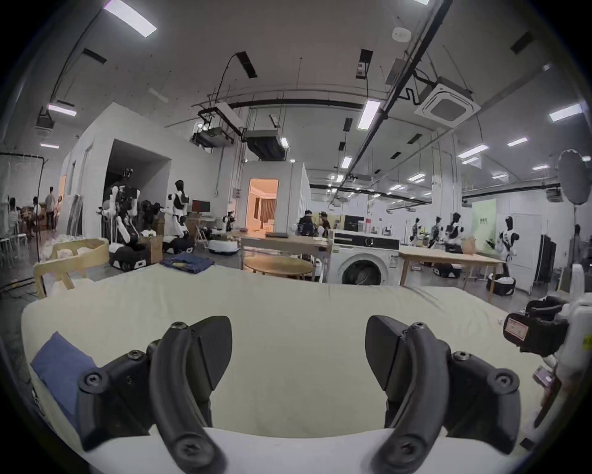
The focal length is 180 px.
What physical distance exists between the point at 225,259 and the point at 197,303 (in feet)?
9.87

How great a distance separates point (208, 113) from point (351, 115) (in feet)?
16.73

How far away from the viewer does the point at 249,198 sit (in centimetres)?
644.9

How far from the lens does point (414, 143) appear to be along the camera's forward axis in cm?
628.2

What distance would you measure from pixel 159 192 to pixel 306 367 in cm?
533.2

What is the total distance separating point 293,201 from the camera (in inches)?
247.98

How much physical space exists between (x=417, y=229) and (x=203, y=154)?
8.04 m

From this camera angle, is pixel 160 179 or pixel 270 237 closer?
pixel 270 237

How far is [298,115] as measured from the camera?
591.5cm

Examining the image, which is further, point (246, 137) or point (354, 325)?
point (246, 137)

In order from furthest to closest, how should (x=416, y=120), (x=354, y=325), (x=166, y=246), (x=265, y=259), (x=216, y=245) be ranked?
(x=416, y=120) > (x=216, y=245) > (x=166, y=246) > (x=265, y=259) > (x=354, y=325)

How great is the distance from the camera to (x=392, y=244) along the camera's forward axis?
1.32 metres

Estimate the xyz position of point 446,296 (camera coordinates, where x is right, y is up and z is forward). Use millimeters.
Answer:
(855, -335, 728)

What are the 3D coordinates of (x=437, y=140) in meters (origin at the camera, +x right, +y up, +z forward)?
(4.851, 3.337, 4.137)

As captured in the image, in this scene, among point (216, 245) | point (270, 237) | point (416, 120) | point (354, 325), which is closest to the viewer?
point (354, 325)

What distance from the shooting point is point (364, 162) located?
817.8cm

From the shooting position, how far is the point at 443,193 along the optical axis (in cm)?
481.3

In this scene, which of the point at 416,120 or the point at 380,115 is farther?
the point at 416,120

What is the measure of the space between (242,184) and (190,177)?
2117 millimetres

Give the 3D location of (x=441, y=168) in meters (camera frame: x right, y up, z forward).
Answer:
(5.424, 2.584, 4.748)

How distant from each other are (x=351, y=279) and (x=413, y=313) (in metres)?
0.85

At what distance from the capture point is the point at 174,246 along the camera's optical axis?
291.3 centimetres

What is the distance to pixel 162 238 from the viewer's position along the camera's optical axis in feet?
8.22
